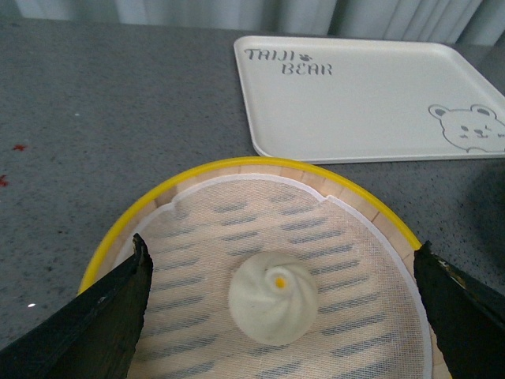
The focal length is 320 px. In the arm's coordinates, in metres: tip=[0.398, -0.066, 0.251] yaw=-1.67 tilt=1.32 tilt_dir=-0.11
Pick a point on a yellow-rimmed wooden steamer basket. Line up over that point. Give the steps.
Yellow-rimmed wooden steamer basket: at (225, 211)
Going straight down, the gripper lands at: (250, 374)
Gap right in the picture ≈ -0.022 m
Gap up in the picture ≈ 0.114 m
Picture right, in the arm's axes = (cos(yaw), sin(yaw)) = (cos(-1.67), sin(-1.67)) = (-0.099, -0.995)
Picture up, in the arm's axes = (-sin(yaw), cos(yaw)) = (0.995, -0.099)
Move = gap right · picture right + gap up · picture up = -0.022 · (-0.099, -0.995) + 0.114 · (0.995, -0.099) = (0.116, 0.011) m
Goal = tip + move = (0.398, -0.066) + (0.116, 0.011) = (0.514, -0.055) m
Distance to move = √(0.116² + 0.011²) = 0.117 m
Lined up already (within 0.02 m)? 0.117 ≥ 0.02, so no
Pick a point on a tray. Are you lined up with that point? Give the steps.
Tray: at (328, 100)
Going straight down, the gripper lands at: (250, 374)
Gap right in the picture ≈ 0.102 m
Gap up in the picture ≈ 0.332 m
Picture right, in the arm's axes = (cos(yaw), sin(yaw)) = (cos(-1.67), sin(-1.67)) = (-0.099, -0.995)
Picture up, in the arm's axes = (-sin(yaw), cos(yaw)) = (0.995, -0.099)
Move = gap right · picture right + gap up · picture up = 0.102 · (-0.099, -0.995) + 0.332 · (0.995, -0.099) = (0.320, -0.134) m
Goal = tip + move = (0.398, -0.066) + (0.320, -0.134) = (0.718, -0.200) m
Distance to move = √(0.320² + (-0.134)²) = 0.347 m
Lined up (within 0.02 m)? 0.347 ≥ 0.02, so no
